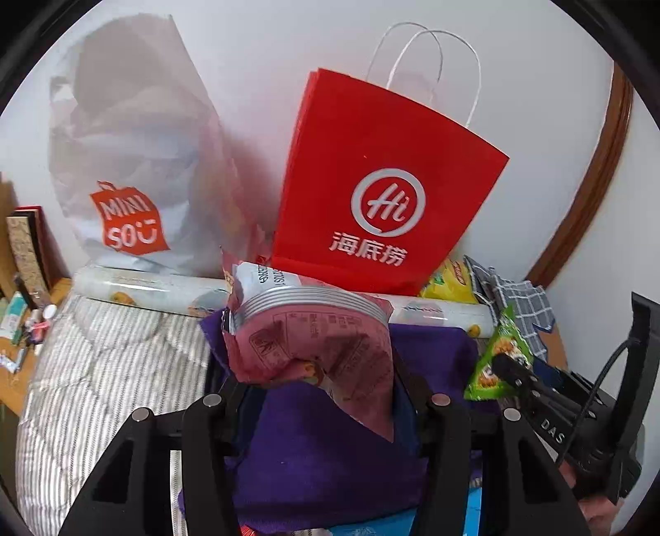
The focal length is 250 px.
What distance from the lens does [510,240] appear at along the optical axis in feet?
1.547

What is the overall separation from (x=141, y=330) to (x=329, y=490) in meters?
0.257

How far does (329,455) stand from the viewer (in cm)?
19.8

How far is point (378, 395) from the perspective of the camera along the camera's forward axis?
85mm

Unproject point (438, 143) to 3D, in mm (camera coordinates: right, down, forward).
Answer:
(113, -143, 206)

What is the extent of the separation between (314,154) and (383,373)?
0.208 m

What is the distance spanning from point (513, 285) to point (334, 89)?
515 mm

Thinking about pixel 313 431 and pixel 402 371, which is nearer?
pixel 402 371

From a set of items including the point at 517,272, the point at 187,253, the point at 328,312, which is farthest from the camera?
the point at 517,272

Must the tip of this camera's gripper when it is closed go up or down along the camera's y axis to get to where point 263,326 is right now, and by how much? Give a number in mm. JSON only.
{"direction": "up", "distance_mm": 23}

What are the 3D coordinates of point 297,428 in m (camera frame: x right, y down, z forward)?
(-0.027, 0.134, 0.211)

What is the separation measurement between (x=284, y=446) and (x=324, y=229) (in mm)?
229

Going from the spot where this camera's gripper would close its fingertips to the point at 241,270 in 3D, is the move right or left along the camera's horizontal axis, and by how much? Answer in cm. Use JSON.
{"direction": "left", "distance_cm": 3.1}

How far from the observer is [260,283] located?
85mm

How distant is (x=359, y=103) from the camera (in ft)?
0.595

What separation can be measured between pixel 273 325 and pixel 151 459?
5.8 cm

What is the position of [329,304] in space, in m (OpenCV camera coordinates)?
(0.001, 0.006, 0.083)

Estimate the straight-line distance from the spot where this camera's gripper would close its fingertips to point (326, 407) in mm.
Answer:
135

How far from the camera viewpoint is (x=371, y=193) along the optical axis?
251mm

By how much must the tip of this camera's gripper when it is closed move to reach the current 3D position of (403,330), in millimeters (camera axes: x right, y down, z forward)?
(98, 20, 174)

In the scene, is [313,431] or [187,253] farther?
[187,253]

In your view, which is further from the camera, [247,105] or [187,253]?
[247,105]

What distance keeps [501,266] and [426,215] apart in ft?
1.371

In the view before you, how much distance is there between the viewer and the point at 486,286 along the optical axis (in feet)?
1.325

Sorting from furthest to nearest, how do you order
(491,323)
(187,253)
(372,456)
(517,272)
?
1. (517,272)
2. (491,323)
3. (187,253)
4. (372,456)

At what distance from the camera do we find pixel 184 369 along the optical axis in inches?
8.69

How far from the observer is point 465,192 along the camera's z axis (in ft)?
0.798
